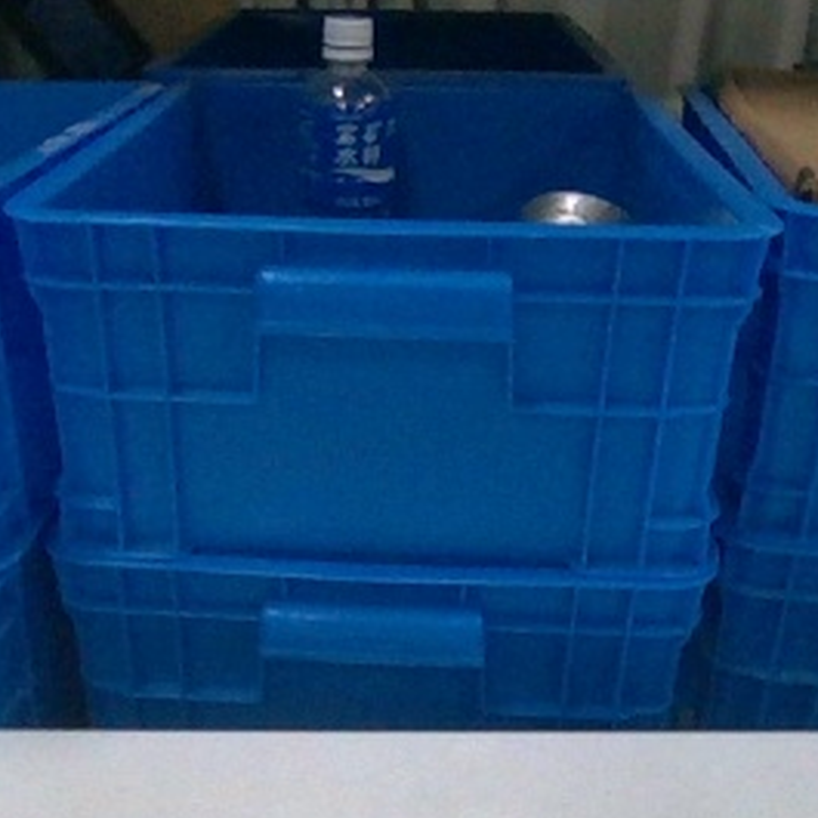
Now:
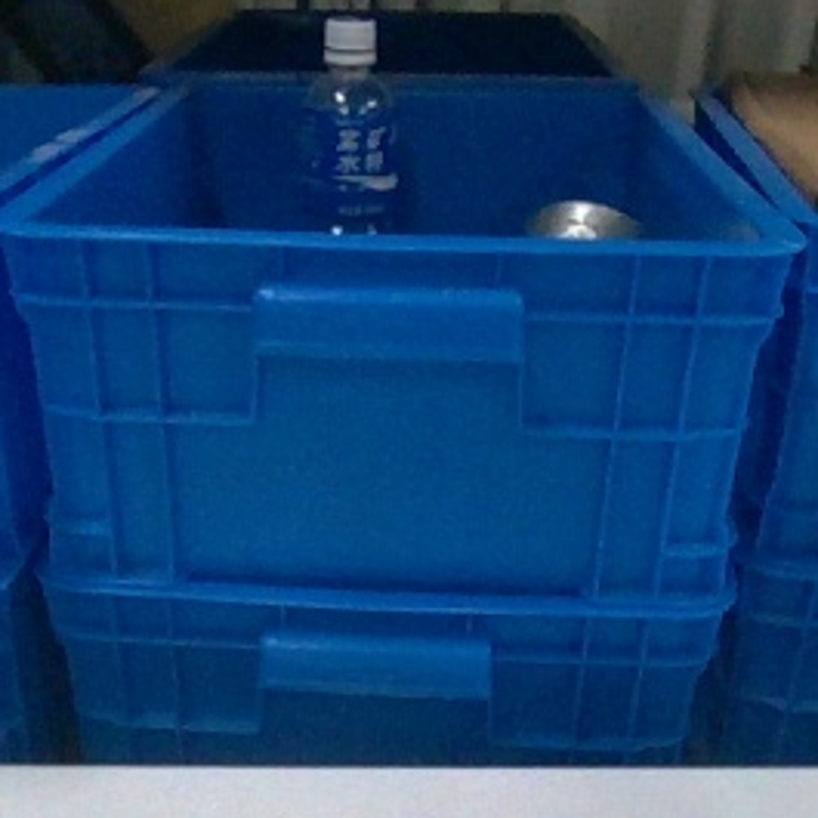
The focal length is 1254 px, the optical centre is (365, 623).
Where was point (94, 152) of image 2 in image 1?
[101, 144]
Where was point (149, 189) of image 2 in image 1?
[154, 181]
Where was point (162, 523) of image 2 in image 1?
[167, 498]
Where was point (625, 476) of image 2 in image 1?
[610, 452]
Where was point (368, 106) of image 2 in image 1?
[366, 101]
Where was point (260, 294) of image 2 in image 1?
[262, 277]
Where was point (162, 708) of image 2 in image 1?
[167, 678]
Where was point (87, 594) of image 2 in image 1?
[96, 566]
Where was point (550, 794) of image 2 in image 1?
[540, 756]
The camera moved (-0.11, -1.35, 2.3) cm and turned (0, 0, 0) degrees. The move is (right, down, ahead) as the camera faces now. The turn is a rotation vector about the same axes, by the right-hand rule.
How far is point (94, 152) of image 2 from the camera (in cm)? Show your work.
Match in image 1: (101, 144)
Lens distortion: small
Corrected for the turn = (101, 144) rotated by (0, 0, 0) degrees = (101, 144)
Parallax in y = 144 - 152 = -8 px, too small to triangulate
Depth ~ 60.1 cm
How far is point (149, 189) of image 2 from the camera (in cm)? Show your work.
Match in image 1: (154, 181)
Lens distortion: small
Corrected for the turn = (154, 181) rotated by (0, 0, 0) degrees = (154, 181)
Parallax in y = 181 - 189 = -8 px, too small to triangulate
Depth ~ 69.2 cm
